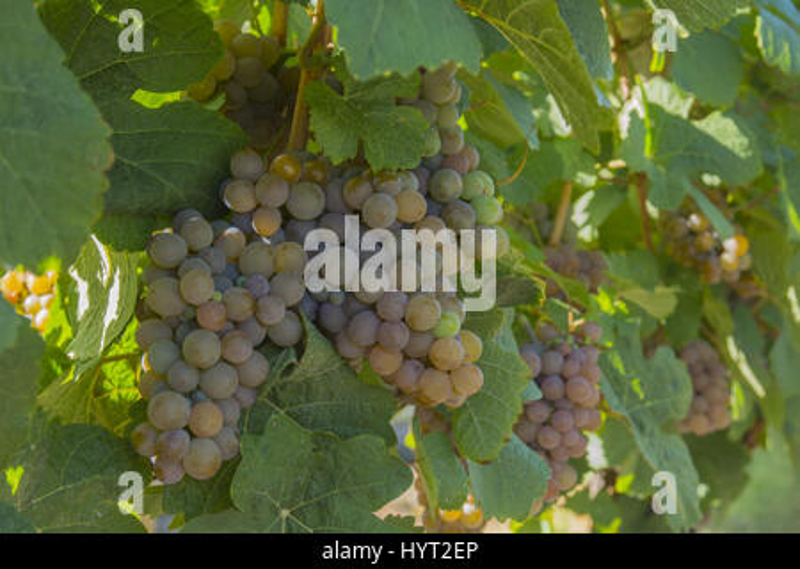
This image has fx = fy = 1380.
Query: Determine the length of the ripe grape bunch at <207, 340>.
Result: around 13.3 cm
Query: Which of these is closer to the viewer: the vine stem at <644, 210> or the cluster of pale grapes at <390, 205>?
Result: the cluster of pale grapes
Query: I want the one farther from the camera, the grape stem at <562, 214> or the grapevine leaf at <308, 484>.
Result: the grape stem
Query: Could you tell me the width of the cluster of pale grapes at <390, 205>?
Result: around 9.1 cm
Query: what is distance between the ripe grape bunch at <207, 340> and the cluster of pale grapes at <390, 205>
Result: around 9.5 cm
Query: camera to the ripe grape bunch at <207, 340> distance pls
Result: around 54.5 cm
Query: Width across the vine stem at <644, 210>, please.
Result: around 0.5 cm
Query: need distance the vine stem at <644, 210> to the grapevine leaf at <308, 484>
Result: around 52.6 cm
